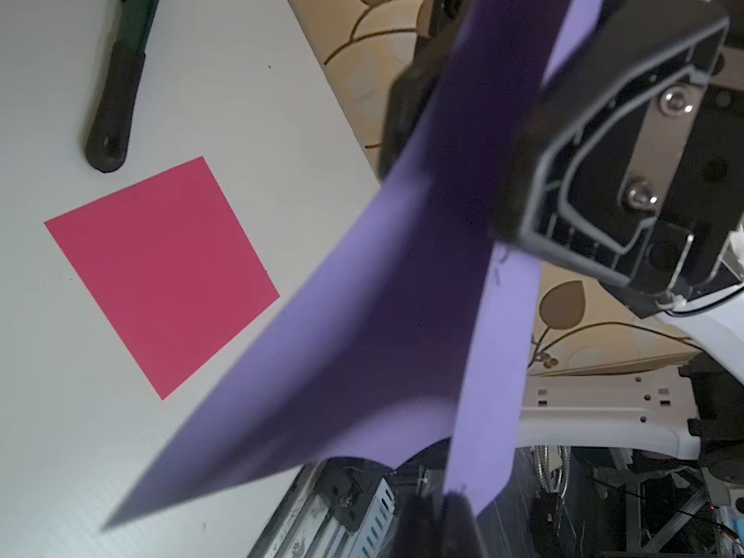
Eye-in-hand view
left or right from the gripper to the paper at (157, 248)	Left.
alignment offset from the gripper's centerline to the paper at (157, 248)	Left by 23cm, down by 10cm.
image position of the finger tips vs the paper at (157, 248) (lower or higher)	Lower.
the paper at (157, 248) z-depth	40cm.
